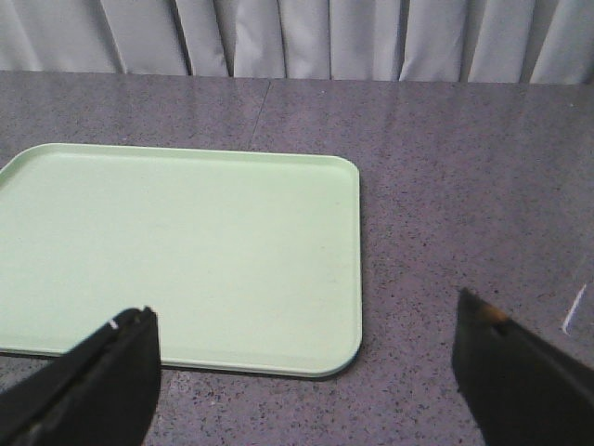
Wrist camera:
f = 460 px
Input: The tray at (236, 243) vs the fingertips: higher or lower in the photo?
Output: Higher.
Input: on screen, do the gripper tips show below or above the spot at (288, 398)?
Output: Above.
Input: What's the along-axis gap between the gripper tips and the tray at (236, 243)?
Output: 27.0 centimetres.
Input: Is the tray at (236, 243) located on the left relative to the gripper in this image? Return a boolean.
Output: True
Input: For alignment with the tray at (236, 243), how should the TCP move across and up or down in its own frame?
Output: Left 5.6 centimetres, down 9.7 centimetres.
